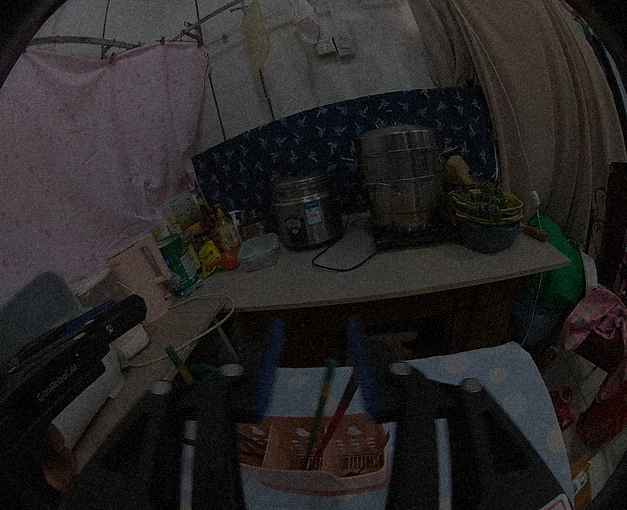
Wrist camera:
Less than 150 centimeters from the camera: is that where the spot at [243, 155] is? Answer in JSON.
{"result": true}

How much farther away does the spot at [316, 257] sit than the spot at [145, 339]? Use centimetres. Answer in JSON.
{"result_cm": 31.2}

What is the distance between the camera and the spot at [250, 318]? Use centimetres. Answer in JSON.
{"result_cm": 82.5}

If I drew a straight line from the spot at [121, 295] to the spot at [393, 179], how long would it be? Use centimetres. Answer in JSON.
{"result_cm": 85.6}

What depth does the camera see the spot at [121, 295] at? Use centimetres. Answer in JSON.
{"result_cm": 52.6}

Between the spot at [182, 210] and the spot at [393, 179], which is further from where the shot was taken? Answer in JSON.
{"result": "spot at [182, 210]"}

